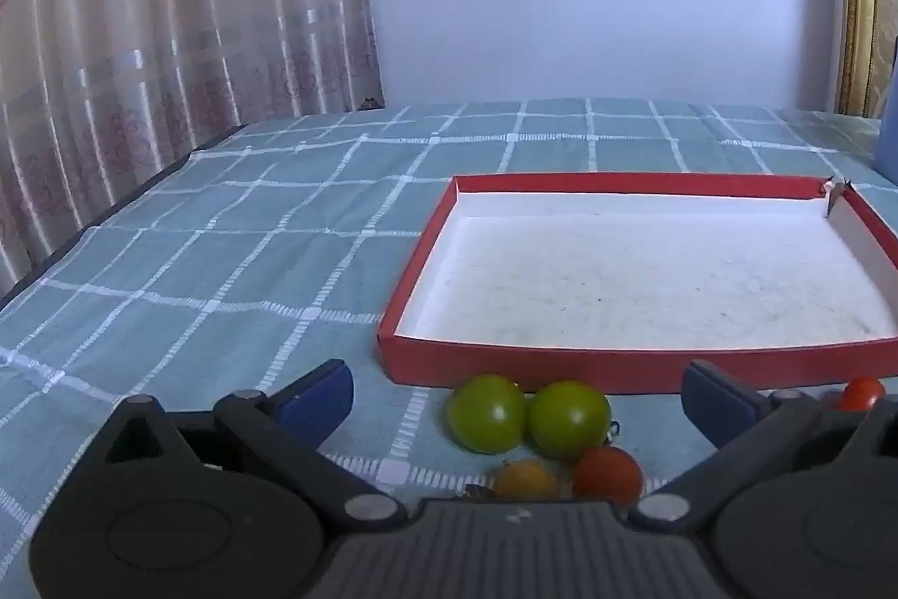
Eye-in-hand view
If this photo were flipped top-to-bottom, would the red tomato at column 864, row 392 be to the right or left of the green tomato at column 485, row 410?
Answer: Right
If a scanner bar swept this photo starting at its right side, which would it pass over sooner, the red tomato at column 864, row 392 or the small yellow fruit at column 522, row 480?
Answer: The red tomato
